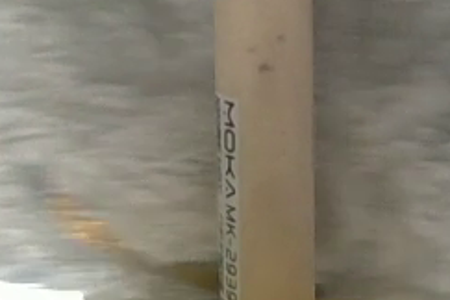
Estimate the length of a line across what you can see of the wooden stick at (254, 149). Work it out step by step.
Real size: about 1.0 cm
Endpoints: (220, 150), (314, 149)
Size in the image = sqrt((314 - 220)^2 + (150 - 149)^2) = 94 px
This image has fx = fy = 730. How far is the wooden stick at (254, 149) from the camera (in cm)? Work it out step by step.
Depth = focal length * real size / size in the image = 730 * 1.0 / 94 = 7.8 cm
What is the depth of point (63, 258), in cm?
9.3
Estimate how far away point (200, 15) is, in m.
0.086
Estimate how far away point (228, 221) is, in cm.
8.1
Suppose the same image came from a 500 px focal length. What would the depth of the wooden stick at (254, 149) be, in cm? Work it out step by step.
Depth = focal length * real size / size in the image = 500 * 1.0 / 94 = 5.3 cm
